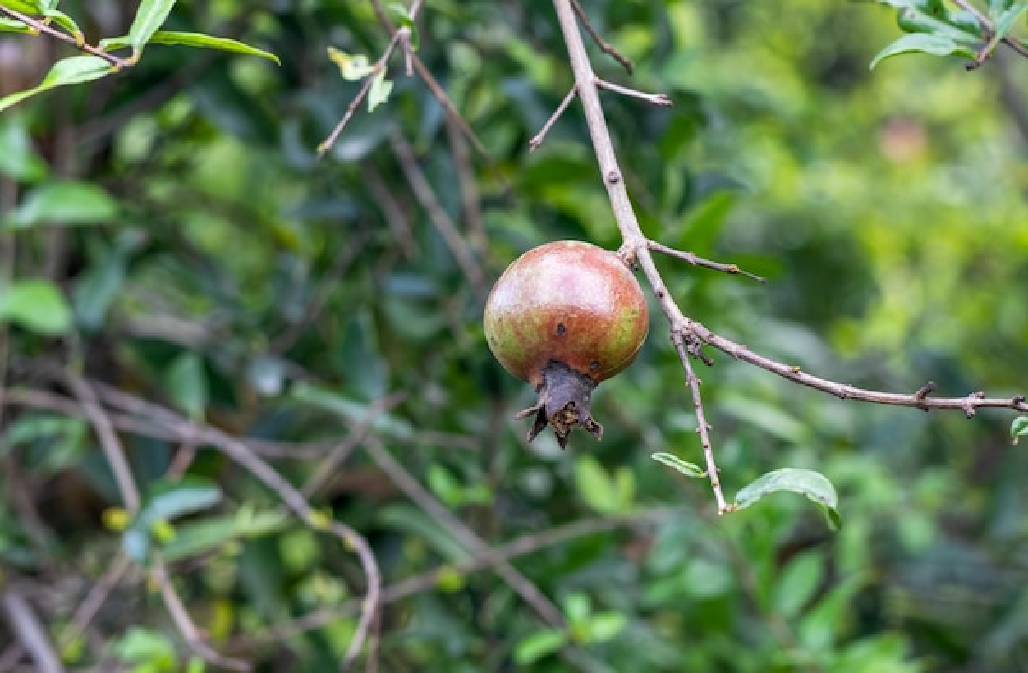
Say the depth of the pomegranate fruit at (565, 329). (in cm)
=> 45 centimeters.
